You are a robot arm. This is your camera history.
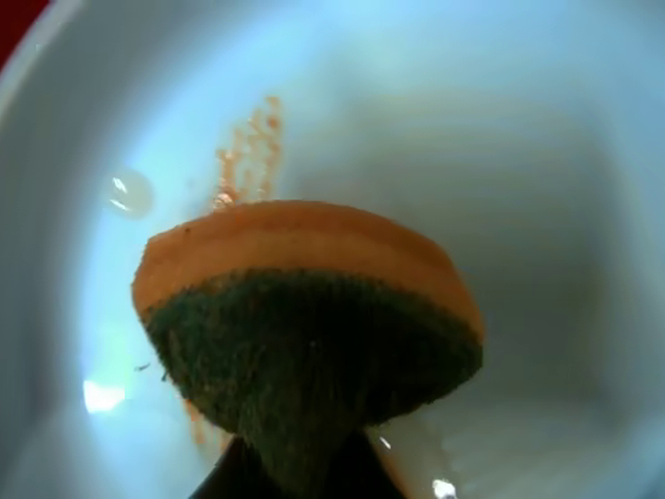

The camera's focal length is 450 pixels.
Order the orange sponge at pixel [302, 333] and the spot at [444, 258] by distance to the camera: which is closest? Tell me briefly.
Should be the orange sponge at pixel [302, 333].
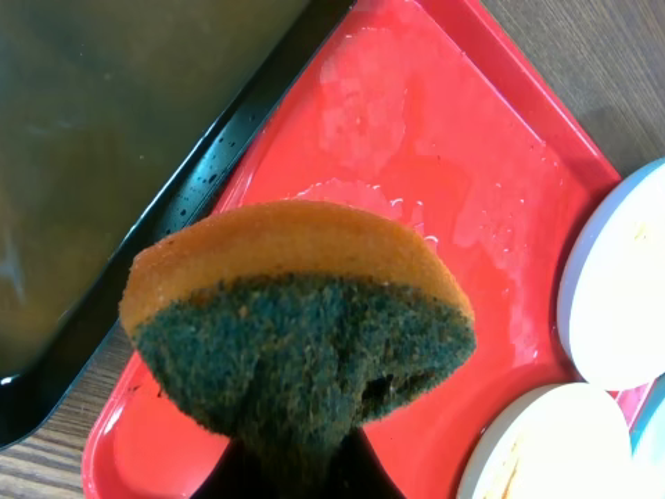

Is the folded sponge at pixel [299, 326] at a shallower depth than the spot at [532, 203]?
Yes.
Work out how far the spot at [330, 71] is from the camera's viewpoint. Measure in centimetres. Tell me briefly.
Maybe 20.8 centimeters.
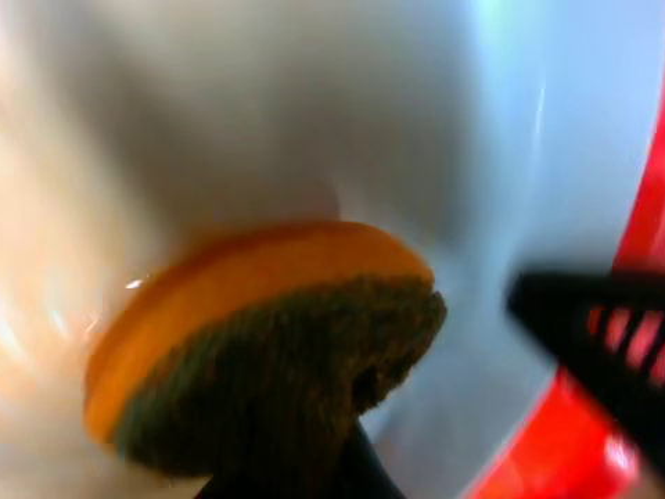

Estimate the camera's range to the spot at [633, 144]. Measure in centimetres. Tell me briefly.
13.4 centimeters from the camera.
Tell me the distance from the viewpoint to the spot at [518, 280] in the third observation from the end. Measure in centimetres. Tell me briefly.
About 10.0 centimeters.
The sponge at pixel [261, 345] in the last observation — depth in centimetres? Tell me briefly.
Close to 6.8 centimeters.
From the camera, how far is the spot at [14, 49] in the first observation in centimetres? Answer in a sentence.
The depth is 6.9 centimeters.
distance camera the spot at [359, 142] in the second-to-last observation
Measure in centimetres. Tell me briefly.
22.3 centimeters.
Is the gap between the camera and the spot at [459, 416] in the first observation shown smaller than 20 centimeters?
Yes.
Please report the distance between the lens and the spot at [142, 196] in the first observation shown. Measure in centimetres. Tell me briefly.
About 8.1 centimeters.
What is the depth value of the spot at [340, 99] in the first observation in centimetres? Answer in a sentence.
I'd estimate 8.5 centimeters.
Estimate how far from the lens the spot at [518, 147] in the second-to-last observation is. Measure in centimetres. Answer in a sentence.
The spot at [518, 147] in the second-to-last observation sits about 28.0 centimeters away.
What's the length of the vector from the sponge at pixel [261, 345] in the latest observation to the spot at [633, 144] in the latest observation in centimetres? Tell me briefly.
12.5 centimeters
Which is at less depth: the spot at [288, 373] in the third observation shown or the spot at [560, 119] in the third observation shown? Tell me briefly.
The spot at [288, 373] in the third observation shown.
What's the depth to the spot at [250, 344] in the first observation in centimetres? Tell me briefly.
6.9 centimeters or so.
